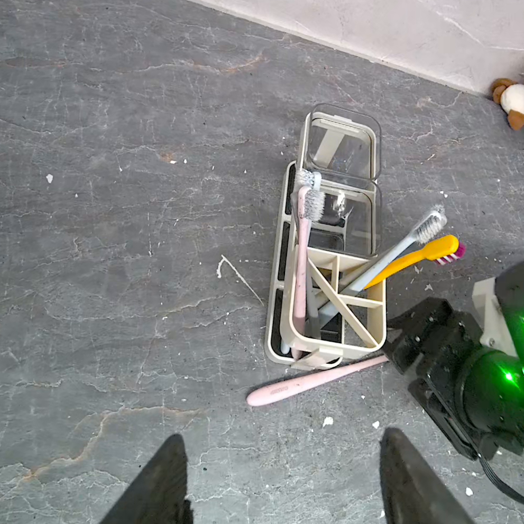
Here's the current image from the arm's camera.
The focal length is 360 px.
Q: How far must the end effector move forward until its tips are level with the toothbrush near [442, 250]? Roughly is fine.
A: Roughly 16cm
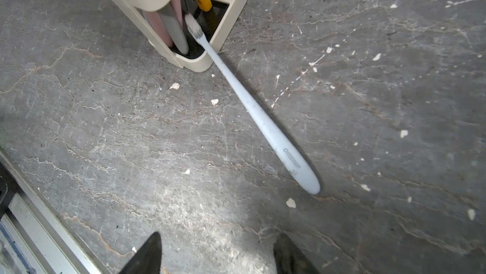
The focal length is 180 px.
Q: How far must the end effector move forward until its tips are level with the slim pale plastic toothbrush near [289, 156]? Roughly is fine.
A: Roughly 7cm
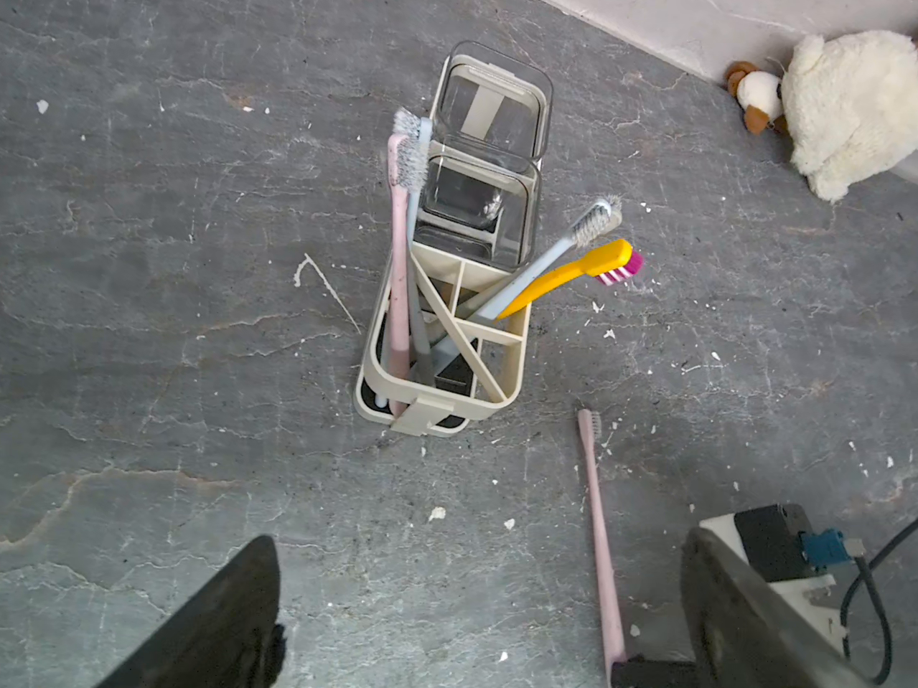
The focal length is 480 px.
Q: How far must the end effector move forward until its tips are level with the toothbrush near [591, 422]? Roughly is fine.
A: Roughly 24cm
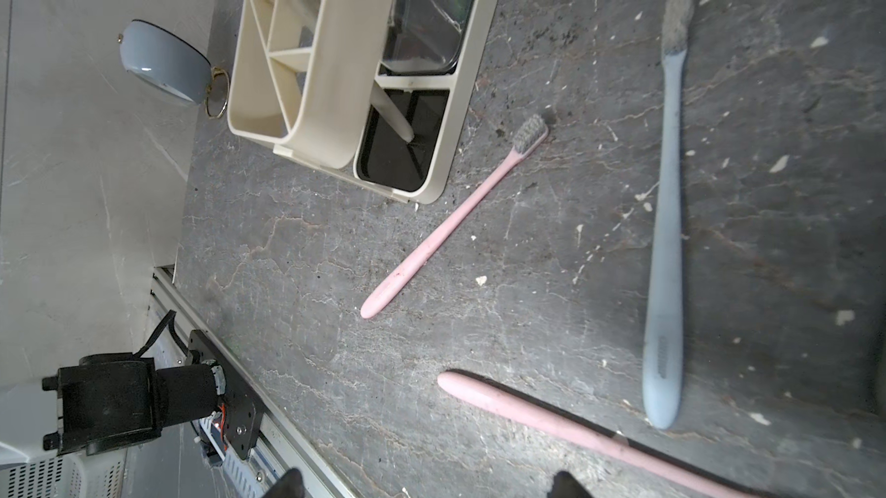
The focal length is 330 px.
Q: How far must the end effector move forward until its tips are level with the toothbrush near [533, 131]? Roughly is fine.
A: Roughly 14cm
